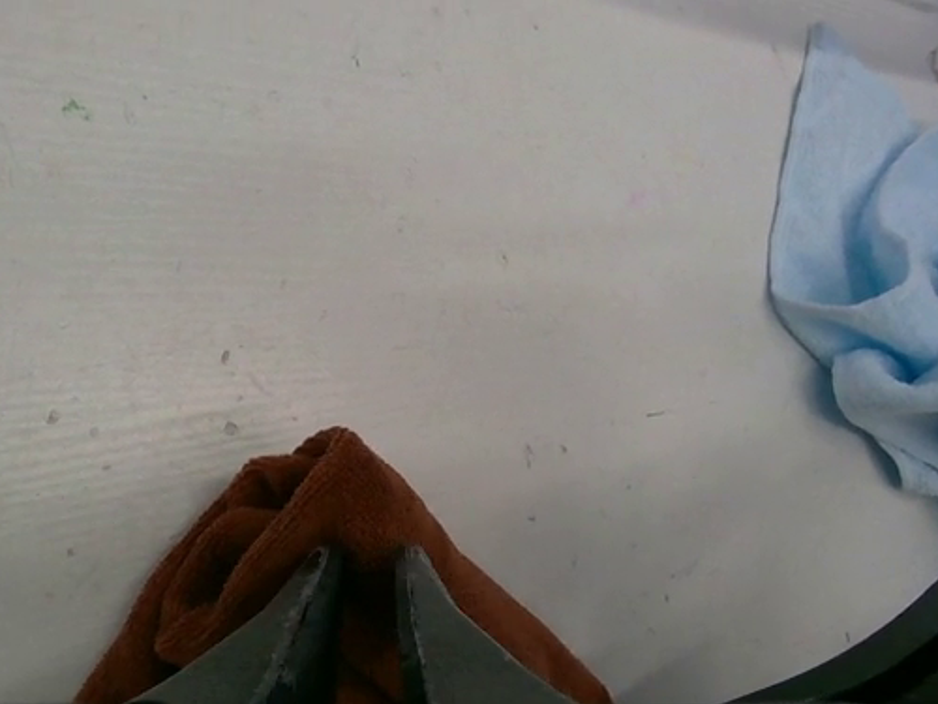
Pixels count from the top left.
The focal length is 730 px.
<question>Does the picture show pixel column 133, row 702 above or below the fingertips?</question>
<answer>Below.</answer>
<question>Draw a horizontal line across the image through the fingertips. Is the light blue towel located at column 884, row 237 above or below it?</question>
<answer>Above.</answer>
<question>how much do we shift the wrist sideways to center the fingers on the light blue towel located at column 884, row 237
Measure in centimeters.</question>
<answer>21.4 centimeters right.</answer>
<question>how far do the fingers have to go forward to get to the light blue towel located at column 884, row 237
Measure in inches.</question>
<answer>~7.5 inches.</answer>
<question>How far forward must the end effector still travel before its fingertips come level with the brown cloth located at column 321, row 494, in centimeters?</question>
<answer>~0.9 centimeters.</answer>
